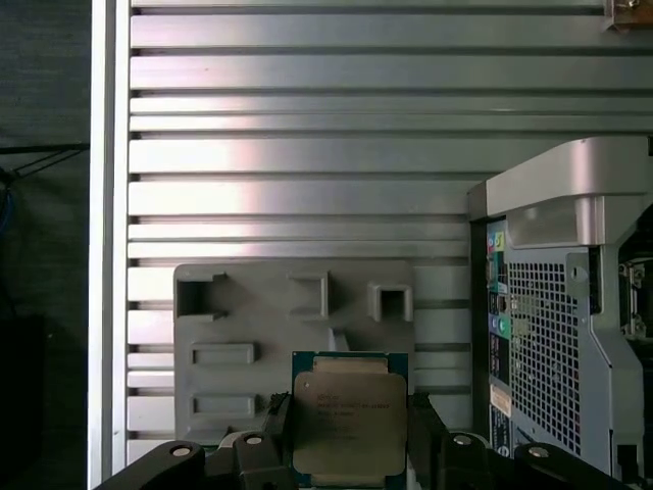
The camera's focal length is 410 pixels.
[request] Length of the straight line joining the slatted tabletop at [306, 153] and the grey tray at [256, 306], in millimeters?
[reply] Approx. 148 mm
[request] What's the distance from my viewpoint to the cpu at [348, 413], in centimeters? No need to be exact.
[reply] Approx. 15 cm
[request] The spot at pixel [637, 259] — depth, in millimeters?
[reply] Approx. 354 mm
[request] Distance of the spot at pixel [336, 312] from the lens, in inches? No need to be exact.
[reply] Approx. 14 in
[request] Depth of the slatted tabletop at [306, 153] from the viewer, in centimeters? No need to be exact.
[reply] Approx. 38 cm
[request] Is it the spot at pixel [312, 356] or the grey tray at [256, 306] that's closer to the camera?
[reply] The spot at pixel [312, 356]
